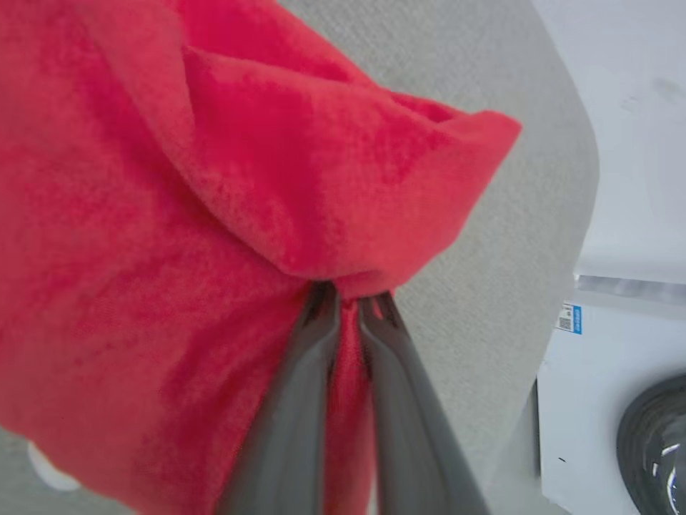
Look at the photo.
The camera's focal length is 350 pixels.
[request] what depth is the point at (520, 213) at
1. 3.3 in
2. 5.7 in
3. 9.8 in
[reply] 3. 9.8 in
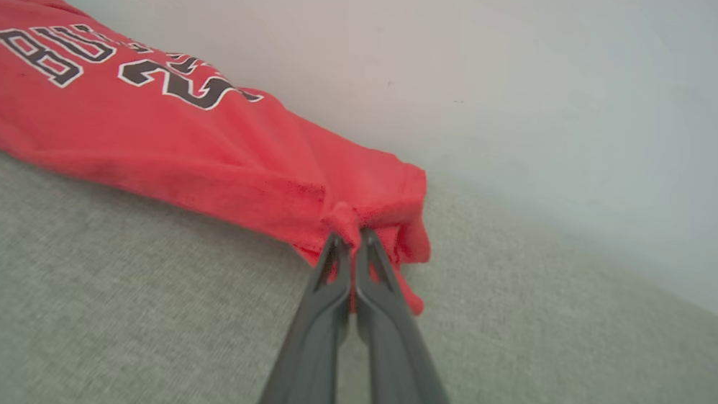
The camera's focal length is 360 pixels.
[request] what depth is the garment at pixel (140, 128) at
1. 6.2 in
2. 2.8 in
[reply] 1. 6.2 in
